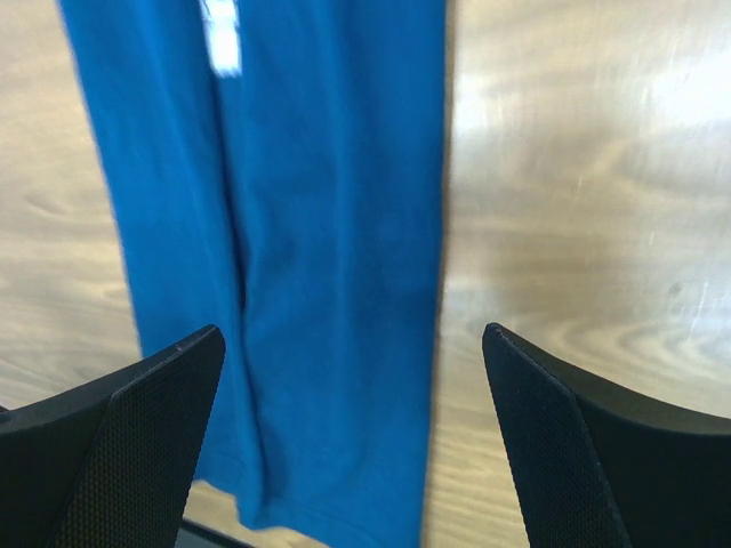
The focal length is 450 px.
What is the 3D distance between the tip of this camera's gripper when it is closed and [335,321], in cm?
8.0

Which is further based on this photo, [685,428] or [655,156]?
[655,156]

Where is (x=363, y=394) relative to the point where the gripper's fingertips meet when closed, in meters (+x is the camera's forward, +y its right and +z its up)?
(0.083, 0.004, -0.041)

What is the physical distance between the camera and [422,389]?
0.712 feet

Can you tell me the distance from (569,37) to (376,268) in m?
0.118

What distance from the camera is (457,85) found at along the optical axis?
0.576 feet

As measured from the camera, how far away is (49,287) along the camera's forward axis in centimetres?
33.9

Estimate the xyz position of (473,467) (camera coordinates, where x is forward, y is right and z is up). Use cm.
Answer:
(21.9, 5.1, -9.4)

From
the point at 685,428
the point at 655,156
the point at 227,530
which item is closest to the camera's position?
the point at 685,428

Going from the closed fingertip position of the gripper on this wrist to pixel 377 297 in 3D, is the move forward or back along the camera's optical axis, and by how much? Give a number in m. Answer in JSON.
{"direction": "forward", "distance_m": 0.065}

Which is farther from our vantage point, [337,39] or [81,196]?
[81,196]

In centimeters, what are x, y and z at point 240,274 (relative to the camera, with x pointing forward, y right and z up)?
(25.0, -7.2, 0.1)

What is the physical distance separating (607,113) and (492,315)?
0.291 feet

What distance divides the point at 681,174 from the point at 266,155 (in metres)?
0.172

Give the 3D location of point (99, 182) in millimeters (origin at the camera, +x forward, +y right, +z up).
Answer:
(282, -170, 60)

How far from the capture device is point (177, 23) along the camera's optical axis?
0.724 feet

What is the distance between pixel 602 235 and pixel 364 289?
0.104 m

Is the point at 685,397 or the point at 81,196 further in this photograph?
the point at 81,196

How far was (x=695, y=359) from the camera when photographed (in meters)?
0.165

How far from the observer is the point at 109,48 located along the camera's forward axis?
0.246m

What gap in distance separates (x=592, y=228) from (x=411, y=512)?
17.1cm

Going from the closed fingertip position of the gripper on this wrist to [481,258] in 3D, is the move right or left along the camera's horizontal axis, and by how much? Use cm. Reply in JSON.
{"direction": "right", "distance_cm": 5.4}

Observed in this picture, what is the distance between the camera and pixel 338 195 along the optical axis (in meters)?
0.209

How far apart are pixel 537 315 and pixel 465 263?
37 millimetres

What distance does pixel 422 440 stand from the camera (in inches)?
8.84

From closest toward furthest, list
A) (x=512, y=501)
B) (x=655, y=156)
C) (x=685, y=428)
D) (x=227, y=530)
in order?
(x=685, y=428), (x=655, y=156), (x=512, y=501), (x=227, y=530)

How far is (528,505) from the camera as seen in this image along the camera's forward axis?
0.109 m
